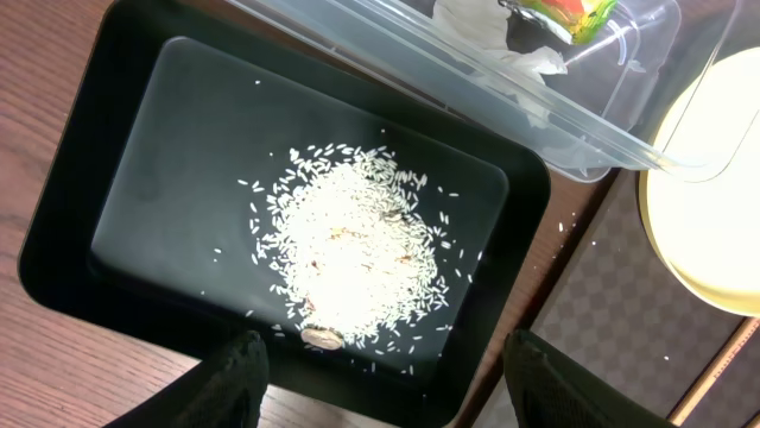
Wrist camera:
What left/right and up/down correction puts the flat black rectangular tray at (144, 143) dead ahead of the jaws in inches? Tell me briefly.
6.1 inches to the left and 0.2 inches up.
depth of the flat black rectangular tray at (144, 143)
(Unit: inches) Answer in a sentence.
The camera is 9.8 inches from the flat black rectangular tray at (144, 143).
